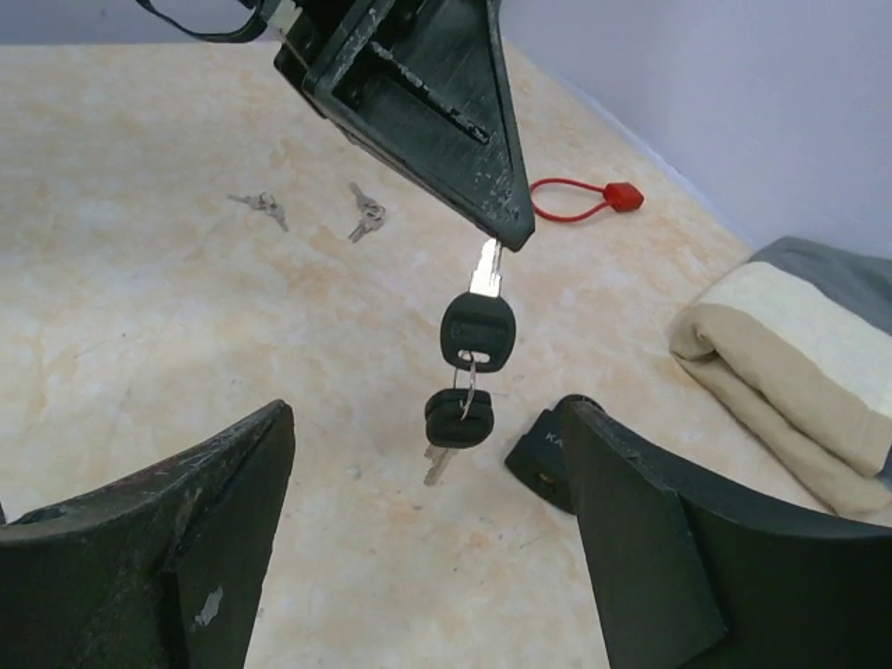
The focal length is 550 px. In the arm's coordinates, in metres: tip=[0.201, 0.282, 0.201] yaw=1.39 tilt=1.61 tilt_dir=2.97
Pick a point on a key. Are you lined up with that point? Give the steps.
Key: pixel (478, 324)
Where the gripper would land if lowered straight down: (337, 610)
Error right in the picture ≈ 0.018 m
Error up in the picture ≈ 0.046 m
Picture right, in the arm's axes = (cos(yaw), sin(yaw)) = (cos(1.39), sin(1.39)) = (0.180, 0.984)
Picture up, in the arm's axes = (-sin(yaw), cos(yaw)) = (-0.984, 0.180)
Move = error right × picture right + error up × picture up = 0.018 × (0.180, 0.984) + 0.046 × (-0.984, 0.180) = (-0.042, 0.026) m
New position = tip + move = (0.201, 0.282) + (-0.042, 0.026) = (0.159, 0.308) m
Length of the move = √((-0.042)² + 0.026²) = 0.049 m
Lined up (within 0.02 m)? 0.049 ≥ 0.02, so no
